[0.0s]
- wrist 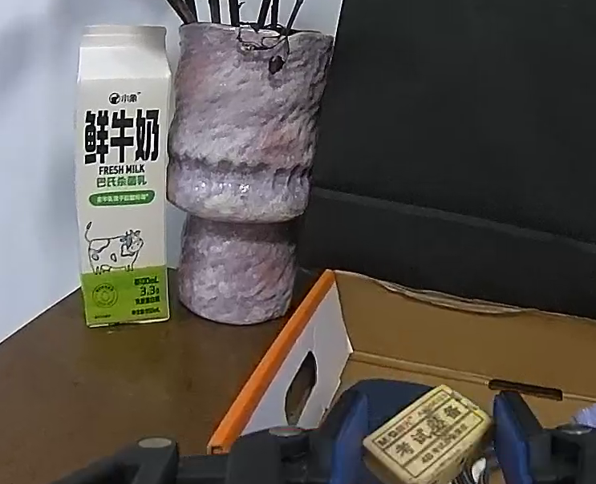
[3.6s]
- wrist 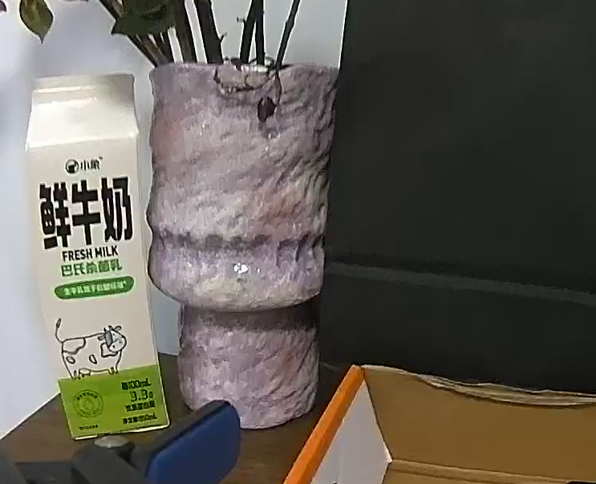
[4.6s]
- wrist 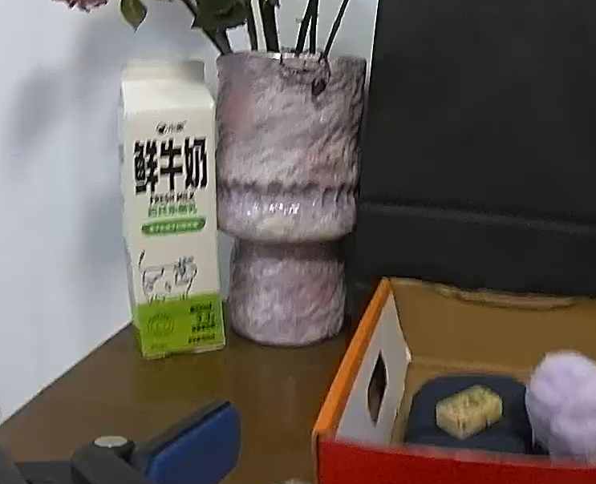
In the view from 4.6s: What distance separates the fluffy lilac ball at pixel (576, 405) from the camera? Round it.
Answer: About 0.25 m from the camera.
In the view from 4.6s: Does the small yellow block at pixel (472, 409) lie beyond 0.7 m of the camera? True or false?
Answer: False.
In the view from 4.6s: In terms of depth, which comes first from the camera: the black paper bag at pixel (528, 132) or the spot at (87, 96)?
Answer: Closer: the black paper bag at pixel (528, 132)
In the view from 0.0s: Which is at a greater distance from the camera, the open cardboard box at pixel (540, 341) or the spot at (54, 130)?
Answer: The spot at (54, 130) is the more distant one.
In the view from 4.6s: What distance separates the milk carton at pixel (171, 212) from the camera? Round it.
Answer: Roughly 0.46 m.
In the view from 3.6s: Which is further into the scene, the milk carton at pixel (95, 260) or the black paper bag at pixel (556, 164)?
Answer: My answer is the milk carton.
